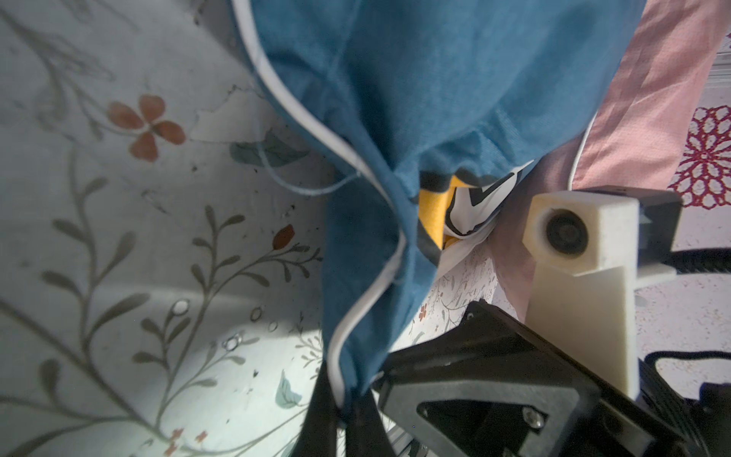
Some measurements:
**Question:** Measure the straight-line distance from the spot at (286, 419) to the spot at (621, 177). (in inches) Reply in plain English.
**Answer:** The distance of the spot at (286, 419) from the spot at (621, 177) is about 11.6 in.

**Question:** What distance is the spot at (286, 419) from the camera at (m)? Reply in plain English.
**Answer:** In camera coordinates, the spot at (286, 419) has a depth of 0.122 m.

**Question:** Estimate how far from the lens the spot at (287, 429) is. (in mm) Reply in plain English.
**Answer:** From where the picture was taken, the spot at (287, 429) is about 125 mm away.

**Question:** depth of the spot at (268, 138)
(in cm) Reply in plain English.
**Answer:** The spot at (268, 138) is at a depth of 8.4 cm.

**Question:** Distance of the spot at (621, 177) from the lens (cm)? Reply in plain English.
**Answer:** In camera coordinates, the spot at (621, 177) has a depth of 21.0 cm.

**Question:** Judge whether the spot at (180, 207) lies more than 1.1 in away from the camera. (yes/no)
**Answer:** yes

